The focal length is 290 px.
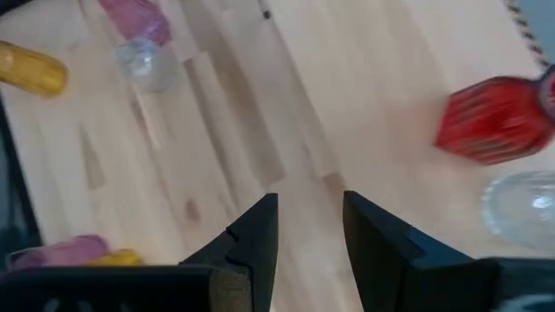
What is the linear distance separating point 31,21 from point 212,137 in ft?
1.283

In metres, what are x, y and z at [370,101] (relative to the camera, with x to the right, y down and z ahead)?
(0.087, -0.050, 0.268)

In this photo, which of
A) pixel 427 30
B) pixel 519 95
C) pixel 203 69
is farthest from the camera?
pixel 203 69

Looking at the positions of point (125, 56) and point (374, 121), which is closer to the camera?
point (374, 121)

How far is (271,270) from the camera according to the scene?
8.8 centimetres

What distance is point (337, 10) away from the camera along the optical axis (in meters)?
0.280

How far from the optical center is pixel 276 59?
1.435 ft

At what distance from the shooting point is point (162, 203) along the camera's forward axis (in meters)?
0.446

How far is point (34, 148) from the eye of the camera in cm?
48.7

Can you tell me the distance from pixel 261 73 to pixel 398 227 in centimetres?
39.5

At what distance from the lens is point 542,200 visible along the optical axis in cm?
20.5

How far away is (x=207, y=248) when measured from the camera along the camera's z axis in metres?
0.066

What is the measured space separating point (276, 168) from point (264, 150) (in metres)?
0.032

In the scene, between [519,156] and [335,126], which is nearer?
[519,156]

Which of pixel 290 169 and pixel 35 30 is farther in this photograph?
pixel 35 30

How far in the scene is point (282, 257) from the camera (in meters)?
0.413

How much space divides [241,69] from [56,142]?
0.330 meters

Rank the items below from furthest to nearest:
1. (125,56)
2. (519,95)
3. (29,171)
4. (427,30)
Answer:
(29,171), (125,56), (427,30), (519,95)

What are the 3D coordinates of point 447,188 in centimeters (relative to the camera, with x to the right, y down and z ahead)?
(15.0, 2.9, 25.1)

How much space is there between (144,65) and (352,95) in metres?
0.302

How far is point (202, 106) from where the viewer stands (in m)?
0.449

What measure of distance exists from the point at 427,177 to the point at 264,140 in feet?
0.772

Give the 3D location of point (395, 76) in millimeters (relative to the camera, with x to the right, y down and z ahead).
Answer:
(110, -74, 266)
